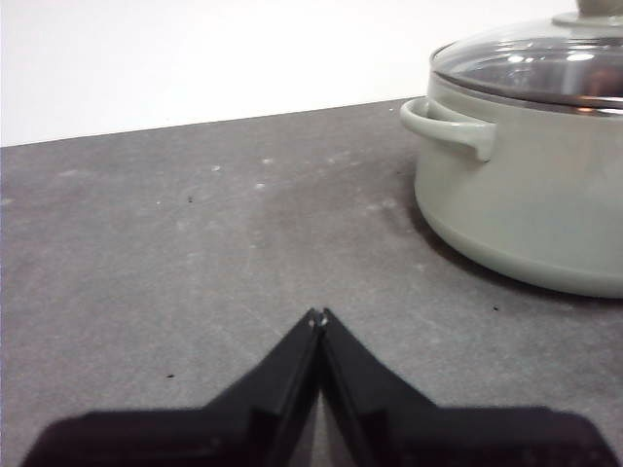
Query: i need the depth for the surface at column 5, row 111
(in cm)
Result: 63.9 cm or so.
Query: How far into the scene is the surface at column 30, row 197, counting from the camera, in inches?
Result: Depth: 19.8 in.
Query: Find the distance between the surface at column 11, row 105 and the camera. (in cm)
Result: It's about 63.8 cm away.
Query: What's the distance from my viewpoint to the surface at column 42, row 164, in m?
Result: Close to 0.588 m.
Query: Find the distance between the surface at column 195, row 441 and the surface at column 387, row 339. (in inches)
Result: roughly 9.7 in
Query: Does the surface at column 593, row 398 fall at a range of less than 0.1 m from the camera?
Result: No.
